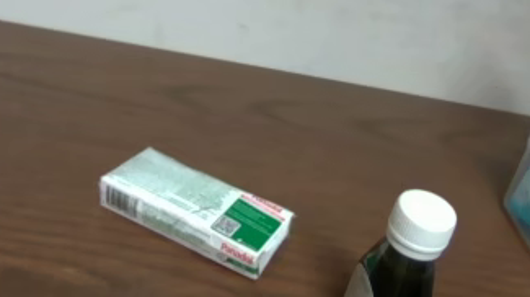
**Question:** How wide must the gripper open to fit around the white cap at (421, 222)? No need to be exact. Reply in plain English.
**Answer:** Edge to edge, the white cap at (421, 222) spans 3 cm.

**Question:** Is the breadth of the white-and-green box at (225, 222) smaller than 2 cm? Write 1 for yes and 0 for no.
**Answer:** 0

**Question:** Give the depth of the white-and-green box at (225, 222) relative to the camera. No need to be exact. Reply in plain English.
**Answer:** The z-distance from the camera to the white-and-green box at (225, 222) is 33 cm.

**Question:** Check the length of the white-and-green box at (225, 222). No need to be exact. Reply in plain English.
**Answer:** Lengthwise, the white-and-green box at (225, 222) comes in at around 12 cm.

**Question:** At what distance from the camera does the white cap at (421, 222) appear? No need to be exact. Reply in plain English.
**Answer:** In camera coordinates, the white cap at (421, 222) has a depth of 24 cm.

